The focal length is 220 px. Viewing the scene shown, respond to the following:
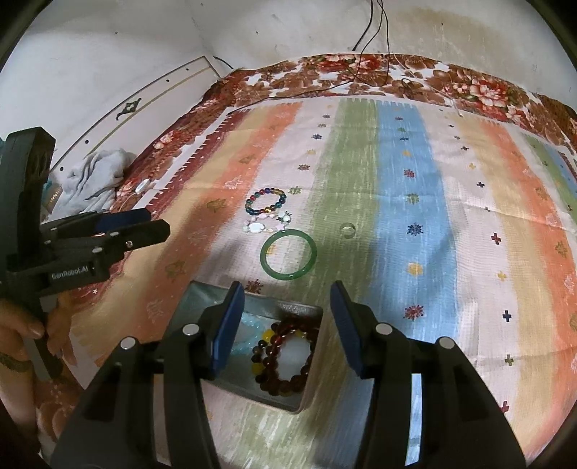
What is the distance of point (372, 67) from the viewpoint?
671 mm

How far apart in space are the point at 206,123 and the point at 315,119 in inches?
15.97

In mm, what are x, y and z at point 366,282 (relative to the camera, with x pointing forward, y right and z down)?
(240, 90, 56)

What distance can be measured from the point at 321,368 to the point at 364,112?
1.852ft

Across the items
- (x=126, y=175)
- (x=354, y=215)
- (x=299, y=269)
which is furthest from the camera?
(x=126, y=175)

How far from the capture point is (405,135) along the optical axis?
397 mm

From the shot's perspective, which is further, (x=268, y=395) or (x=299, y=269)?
(x=299, y=269)

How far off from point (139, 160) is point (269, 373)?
0.806m

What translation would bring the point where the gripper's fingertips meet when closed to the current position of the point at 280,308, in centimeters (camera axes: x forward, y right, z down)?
(6.6, -0.8, 3.2)

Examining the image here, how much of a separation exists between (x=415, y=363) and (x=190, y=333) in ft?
0.275

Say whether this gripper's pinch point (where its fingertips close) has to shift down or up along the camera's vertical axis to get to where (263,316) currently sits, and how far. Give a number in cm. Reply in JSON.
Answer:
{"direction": "down", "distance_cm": 5.5}

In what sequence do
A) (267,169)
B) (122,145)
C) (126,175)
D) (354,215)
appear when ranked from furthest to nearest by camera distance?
(122,145) → (126,175) → (267,169) → (354,215)

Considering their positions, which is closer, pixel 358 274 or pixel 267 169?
pixel 358 274

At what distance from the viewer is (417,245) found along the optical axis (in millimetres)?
249

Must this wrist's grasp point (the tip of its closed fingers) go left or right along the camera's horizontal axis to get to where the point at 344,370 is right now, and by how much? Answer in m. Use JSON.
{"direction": "right", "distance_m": 0.054}

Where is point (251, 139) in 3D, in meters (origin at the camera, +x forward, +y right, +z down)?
(0.515, -0.093, -0.236)

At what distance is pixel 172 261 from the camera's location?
31.5cm

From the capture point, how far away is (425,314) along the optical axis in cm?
19.0

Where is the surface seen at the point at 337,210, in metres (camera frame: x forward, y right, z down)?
(0.316, 0.071, -0.033)

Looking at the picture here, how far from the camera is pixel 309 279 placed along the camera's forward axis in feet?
0.855

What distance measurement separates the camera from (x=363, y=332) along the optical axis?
0.250 feet

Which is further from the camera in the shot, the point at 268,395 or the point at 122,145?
the point at 122,145

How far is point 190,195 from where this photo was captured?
427mm

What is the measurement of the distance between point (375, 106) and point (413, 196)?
0.362 meters

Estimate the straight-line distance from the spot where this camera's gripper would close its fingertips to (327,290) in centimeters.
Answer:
12.8

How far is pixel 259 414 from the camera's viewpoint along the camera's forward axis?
0.168m

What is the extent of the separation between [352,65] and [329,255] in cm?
88.9
